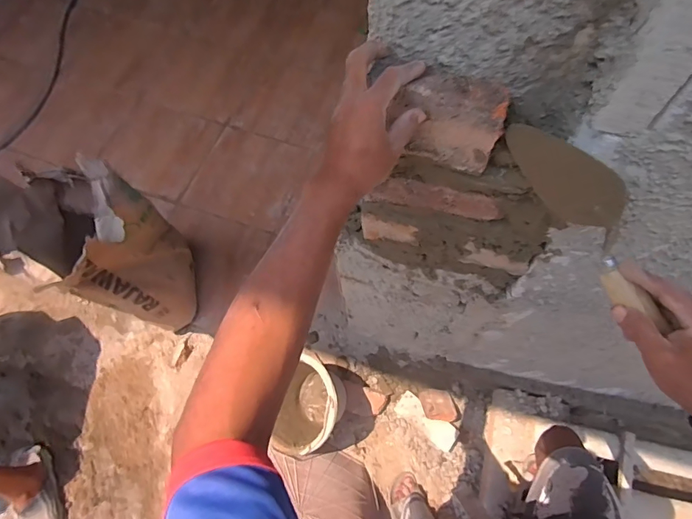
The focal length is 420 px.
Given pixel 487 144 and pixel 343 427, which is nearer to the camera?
pixel 487 144

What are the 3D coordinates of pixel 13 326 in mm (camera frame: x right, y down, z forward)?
(-1075, 218, 1474)

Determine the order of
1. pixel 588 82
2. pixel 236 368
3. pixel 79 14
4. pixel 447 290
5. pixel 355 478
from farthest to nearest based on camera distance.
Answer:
pixel 79 14, pixel 355 478, pixel 447 290, pixel 588 82, pixel 236 368

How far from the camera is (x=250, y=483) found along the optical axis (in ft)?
0.909

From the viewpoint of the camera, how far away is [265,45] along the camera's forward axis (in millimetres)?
1856

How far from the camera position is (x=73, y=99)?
5.846 ft

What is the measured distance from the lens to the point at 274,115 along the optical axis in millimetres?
1728

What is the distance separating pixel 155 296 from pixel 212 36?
123.1 centimetres

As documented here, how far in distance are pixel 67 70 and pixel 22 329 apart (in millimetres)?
1063

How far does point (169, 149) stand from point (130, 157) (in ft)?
0.469

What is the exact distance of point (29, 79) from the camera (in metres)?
1.770

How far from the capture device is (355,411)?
128.3 centimetres

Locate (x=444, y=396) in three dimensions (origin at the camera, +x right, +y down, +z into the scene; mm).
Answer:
(305, 421, 1285)

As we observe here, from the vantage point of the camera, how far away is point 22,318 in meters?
1.481

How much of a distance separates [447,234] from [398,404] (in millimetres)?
845

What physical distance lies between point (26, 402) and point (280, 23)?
67.28 inches

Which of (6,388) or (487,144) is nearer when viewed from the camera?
(487,144)

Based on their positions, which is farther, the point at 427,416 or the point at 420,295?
the point at 427,416

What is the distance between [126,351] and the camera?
1.439m

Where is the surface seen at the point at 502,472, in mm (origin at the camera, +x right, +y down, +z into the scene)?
(437, 589, 1144)

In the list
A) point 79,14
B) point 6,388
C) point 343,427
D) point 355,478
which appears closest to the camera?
point 355,478

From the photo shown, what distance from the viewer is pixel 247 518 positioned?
256 millimetres

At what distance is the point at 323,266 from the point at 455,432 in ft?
3.498
